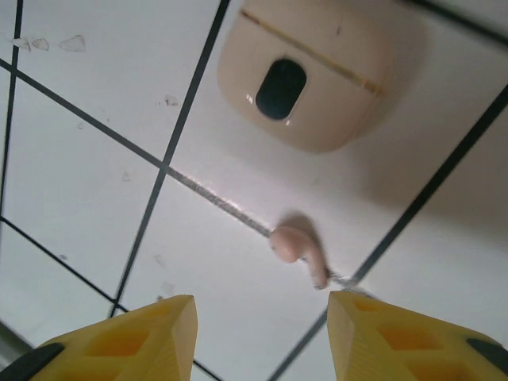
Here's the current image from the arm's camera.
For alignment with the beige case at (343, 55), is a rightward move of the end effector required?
Yes
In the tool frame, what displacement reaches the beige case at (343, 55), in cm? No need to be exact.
It's 2 cm to the right, 7 cm up and 3 cm forward.
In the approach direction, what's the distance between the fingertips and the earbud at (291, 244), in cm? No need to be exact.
About 4 cm along the axis.
